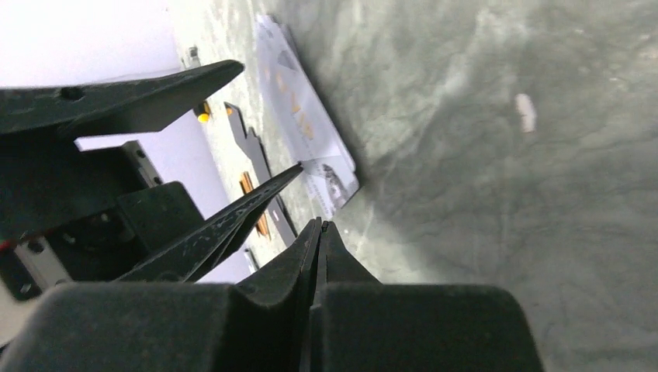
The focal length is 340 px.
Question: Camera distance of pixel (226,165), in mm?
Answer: 622mm

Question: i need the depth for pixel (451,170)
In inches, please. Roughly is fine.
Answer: 4in

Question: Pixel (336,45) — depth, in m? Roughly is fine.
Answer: 0.13m

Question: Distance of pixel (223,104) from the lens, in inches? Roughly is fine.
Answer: 17in

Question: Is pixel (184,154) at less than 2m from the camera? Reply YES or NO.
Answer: YES

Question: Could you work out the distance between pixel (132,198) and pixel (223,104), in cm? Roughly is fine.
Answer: 26cm

